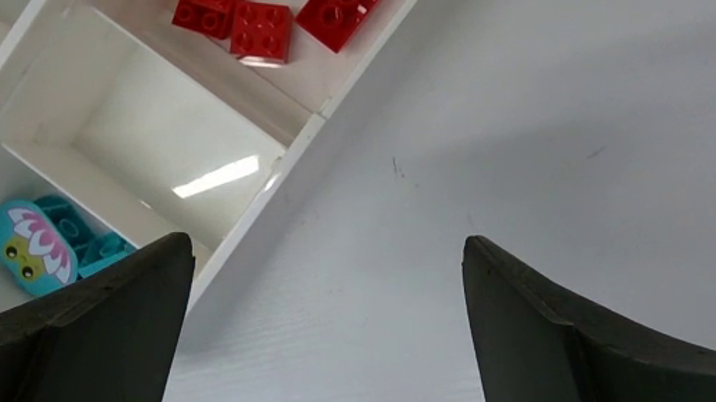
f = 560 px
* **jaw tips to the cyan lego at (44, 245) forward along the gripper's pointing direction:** 3.6 inches
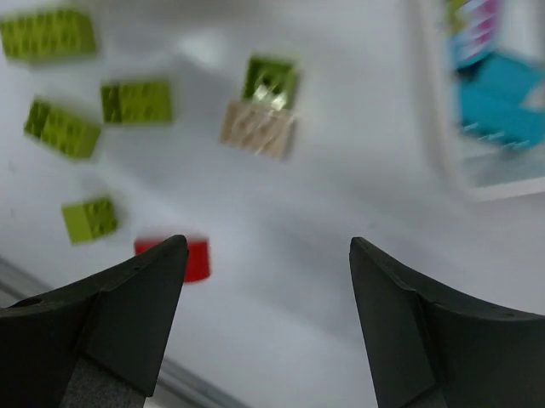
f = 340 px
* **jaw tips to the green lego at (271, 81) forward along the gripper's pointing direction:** 4.9 inches
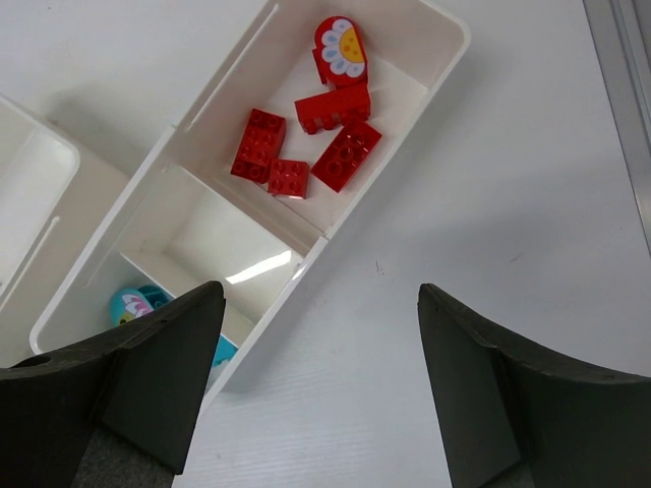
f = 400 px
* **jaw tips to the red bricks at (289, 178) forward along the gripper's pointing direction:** 7.3 inches
